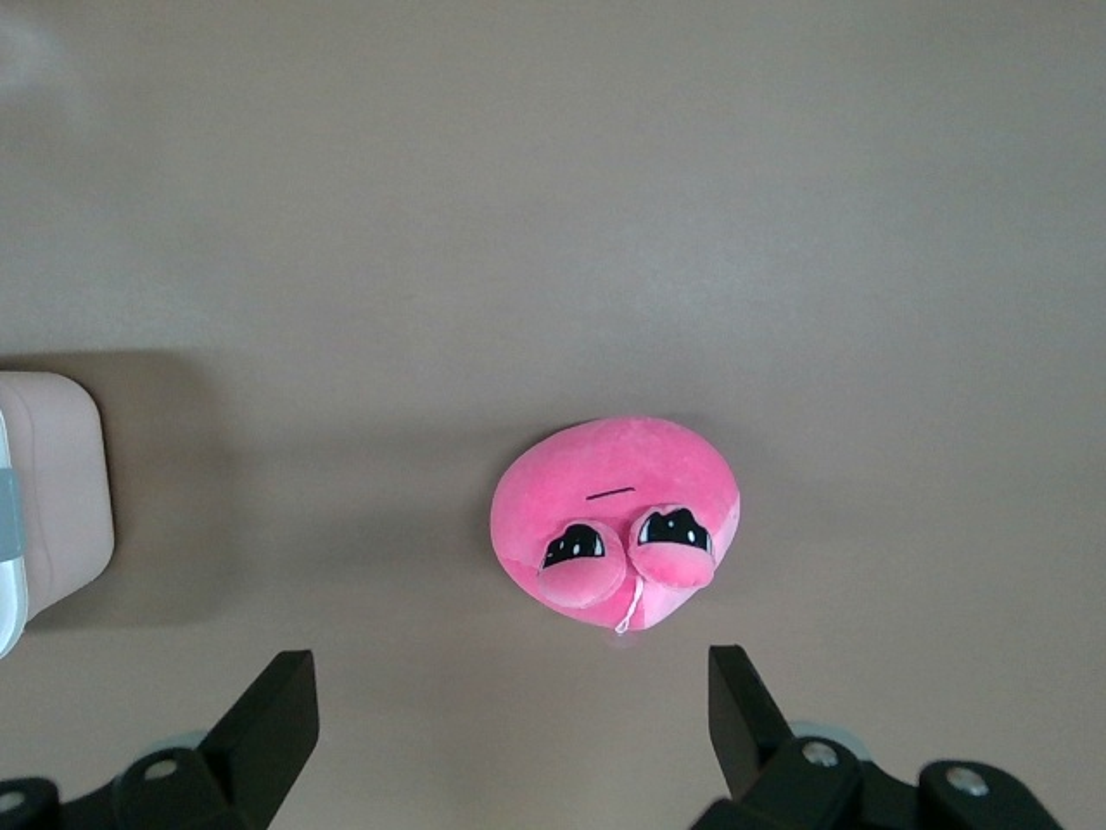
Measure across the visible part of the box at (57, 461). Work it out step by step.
Actual span ≈ 19.2 cm
Edge pixels: (57, 374), (57, 602)
Span in the image = 602 − 374 = 228 px
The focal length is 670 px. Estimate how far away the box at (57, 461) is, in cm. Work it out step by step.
Distance from the camera = focal length × actual span / span in the image = 670 × 19.2 / 228 = 56.4 cm
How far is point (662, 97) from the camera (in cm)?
55.1
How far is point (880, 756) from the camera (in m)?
0.61
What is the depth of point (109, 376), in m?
0.60
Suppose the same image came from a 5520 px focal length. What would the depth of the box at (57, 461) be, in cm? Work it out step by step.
Distance from the camera = focal length × actual span / span in the image = 5520 × 19.2 / 228 = 464.8 cm
